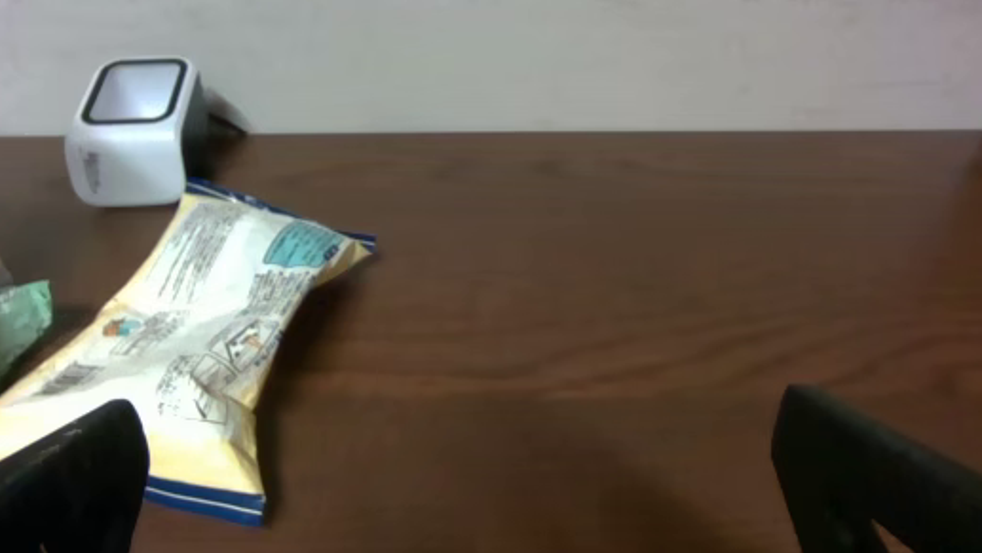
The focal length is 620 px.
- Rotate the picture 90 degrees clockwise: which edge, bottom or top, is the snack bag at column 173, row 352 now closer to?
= top
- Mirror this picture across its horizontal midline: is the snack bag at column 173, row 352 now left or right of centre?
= left
